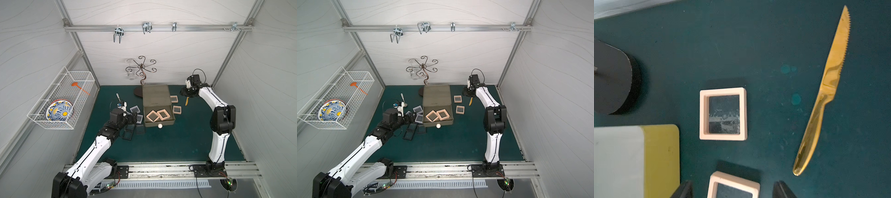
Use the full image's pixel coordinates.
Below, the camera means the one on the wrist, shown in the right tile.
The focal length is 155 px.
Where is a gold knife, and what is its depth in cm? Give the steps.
Location: (823, 93)
Edge pixels: (800, 174), (850, 17)
Apparent size = √((850 − 800)² + (174 − 17)²) = 165 px
Real size ≈ 20.9 cm
Distance from the camera = focal length × real size / apparent size = 155 × 20.9 / 165 = 19.6 cm
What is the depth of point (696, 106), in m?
0.260
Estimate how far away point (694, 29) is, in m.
0.278
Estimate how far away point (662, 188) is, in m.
0.208
